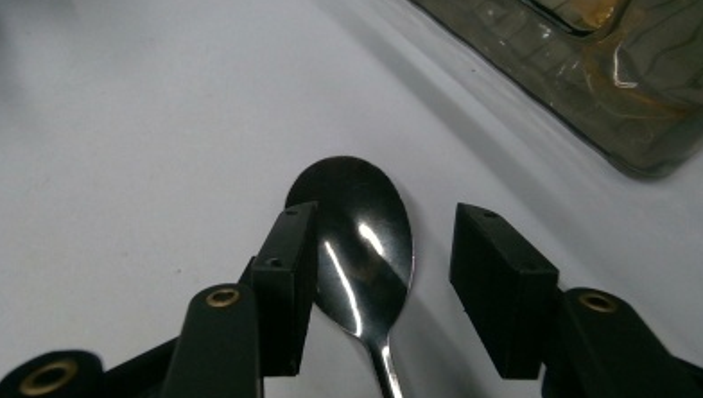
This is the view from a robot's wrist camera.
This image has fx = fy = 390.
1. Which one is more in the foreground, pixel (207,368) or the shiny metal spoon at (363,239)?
pixel (207,368)
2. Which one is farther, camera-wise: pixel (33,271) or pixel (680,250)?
pixel (33,271)
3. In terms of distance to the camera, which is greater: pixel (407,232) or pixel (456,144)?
pixel (456,144)
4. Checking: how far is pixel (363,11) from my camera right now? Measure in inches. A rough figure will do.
roughly 7 in
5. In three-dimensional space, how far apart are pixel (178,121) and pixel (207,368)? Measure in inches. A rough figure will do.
roughly 5 in
